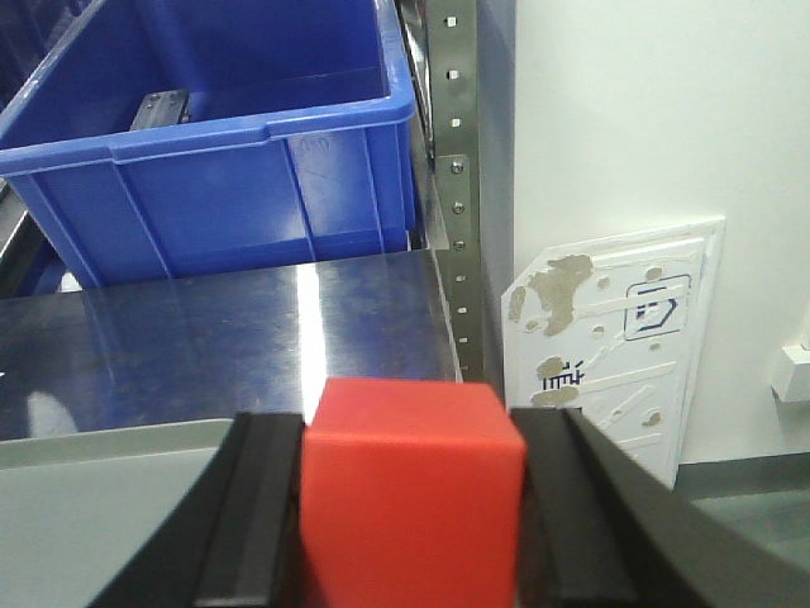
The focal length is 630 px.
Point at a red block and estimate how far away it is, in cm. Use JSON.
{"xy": [411, 465], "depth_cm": 8.7}
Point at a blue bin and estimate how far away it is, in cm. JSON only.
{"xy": [287, 165], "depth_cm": 51.3}
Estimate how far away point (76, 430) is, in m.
0.425
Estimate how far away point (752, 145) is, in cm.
78.8
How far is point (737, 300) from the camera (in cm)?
95.2
